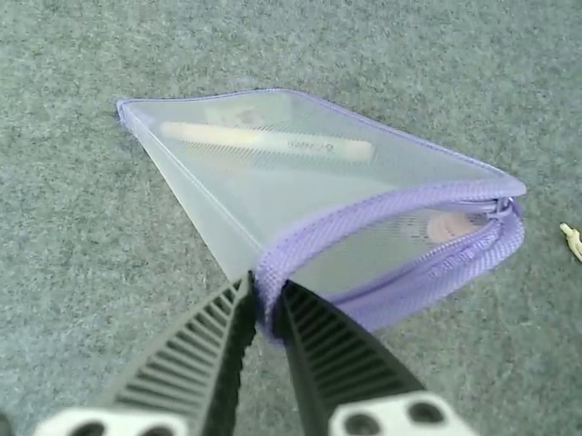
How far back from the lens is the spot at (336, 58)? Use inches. 13.1 inches
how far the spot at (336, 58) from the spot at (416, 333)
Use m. 0.225 meters
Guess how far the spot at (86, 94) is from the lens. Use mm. 285 millimeters
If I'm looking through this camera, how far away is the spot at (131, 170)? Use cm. 28.4 centimeters
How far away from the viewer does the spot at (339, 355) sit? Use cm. 9.2 centimeters
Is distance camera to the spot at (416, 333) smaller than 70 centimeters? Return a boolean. True
